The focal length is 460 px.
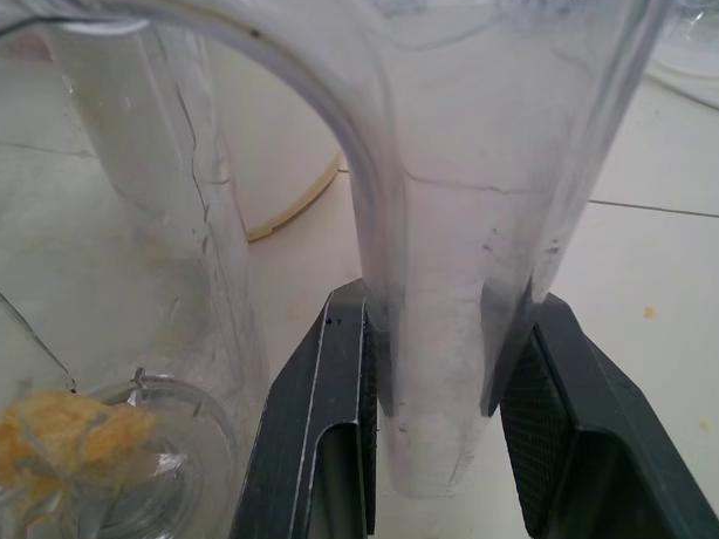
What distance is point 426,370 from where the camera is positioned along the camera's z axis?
7.4 cm

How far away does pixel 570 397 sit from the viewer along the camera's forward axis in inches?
2.40

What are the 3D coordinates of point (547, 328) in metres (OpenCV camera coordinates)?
(0.028, 0.009, 0.069)

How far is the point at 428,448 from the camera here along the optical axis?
0.10m

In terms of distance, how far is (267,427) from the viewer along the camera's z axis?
0.06 metres

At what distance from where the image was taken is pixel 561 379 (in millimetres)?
63

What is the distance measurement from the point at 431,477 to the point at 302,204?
156mm

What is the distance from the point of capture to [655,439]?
0.192 ft

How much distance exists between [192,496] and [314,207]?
0.14 m

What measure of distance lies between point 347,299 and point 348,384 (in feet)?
0.06

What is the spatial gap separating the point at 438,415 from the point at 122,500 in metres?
0.09

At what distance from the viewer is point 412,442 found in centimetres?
9.4

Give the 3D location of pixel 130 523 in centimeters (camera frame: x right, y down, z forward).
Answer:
(-5.7, 6.4, 11.5)

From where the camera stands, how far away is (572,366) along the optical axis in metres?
0.06

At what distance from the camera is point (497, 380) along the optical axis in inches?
2.98

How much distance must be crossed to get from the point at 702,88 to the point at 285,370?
0.38 m

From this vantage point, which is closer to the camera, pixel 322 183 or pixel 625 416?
pixel 625 416

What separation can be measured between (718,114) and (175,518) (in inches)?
14.48

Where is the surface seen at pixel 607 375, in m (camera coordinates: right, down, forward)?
(0.034, 0.015, 0.064)
